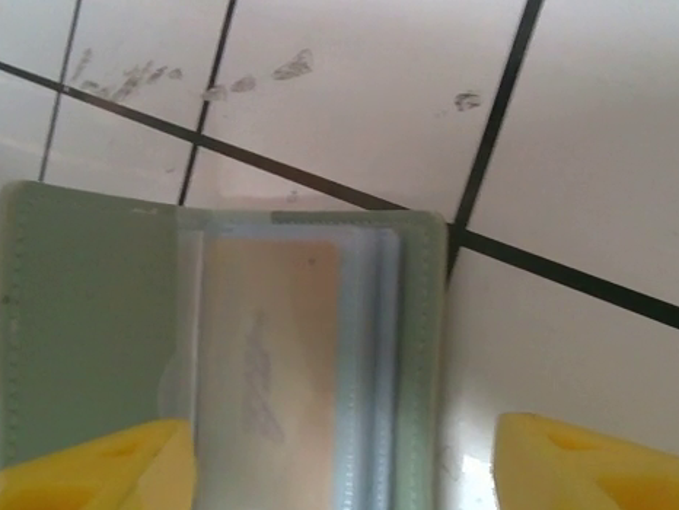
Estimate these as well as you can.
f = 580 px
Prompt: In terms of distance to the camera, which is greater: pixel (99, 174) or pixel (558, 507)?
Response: pixel (99, 174)

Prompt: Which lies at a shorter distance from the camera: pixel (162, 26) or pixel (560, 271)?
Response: pixel (560, 271)

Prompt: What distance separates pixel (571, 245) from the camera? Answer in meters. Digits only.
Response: 0.119

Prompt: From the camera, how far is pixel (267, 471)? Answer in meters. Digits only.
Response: 0.158

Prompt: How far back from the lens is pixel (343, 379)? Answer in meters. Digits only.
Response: 0.143

